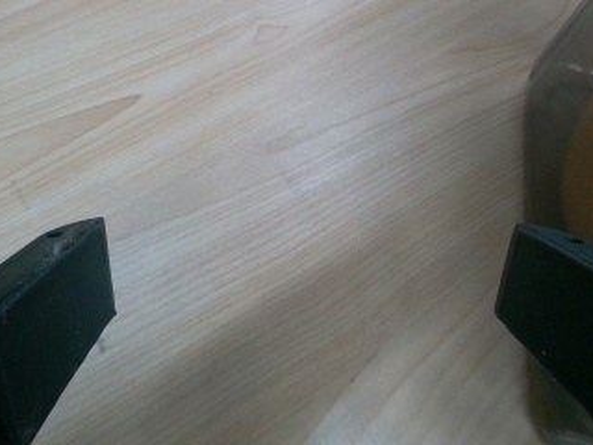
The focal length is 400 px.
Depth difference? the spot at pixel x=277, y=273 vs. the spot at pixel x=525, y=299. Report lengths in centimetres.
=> Roughly 6.9 centimeters.
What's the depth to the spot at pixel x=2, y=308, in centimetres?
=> Roughly 5.6 centimeters.
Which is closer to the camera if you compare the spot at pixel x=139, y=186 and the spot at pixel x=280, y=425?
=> The spot at pixel x=280, y=425.
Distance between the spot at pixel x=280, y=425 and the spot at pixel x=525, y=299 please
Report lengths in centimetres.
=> Roughly 9.0 centimeters.
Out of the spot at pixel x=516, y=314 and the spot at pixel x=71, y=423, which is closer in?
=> The spot at pixel x=516, y=314.
